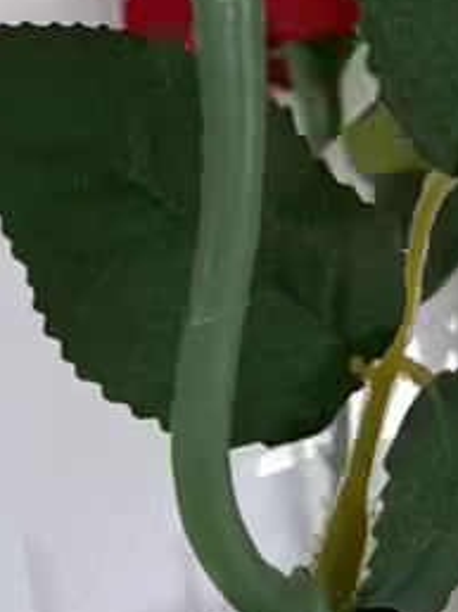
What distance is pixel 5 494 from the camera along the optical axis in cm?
31.8

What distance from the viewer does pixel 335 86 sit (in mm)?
247

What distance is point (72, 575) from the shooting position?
33.8 centimetres

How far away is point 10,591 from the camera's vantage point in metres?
0.334

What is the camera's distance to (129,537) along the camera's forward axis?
13.36 inches

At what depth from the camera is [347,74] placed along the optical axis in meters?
0.251
